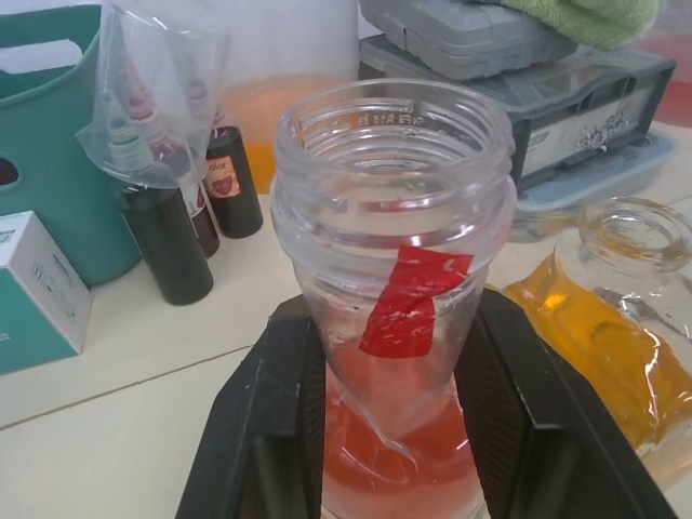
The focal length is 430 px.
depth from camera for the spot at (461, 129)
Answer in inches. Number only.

2.9

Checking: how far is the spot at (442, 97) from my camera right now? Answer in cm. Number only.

7.5

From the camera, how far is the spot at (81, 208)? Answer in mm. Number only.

267

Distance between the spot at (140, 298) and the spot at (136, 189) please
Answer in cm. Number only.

9.4

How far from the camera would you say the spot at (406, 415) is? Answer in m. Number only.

0.086

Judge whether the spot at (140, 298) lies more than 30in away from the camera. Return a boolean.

False

